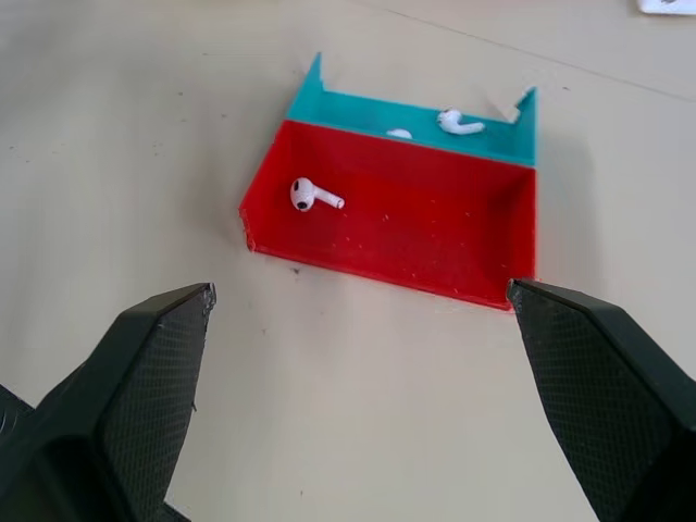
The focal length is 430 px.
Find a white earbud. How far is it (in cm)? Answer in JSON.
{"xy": [448, 119], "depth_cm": 30.1}
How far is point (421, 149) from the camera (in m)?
0.25
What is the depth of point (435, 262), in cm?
24.6
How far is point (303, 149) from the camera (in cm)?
26.7
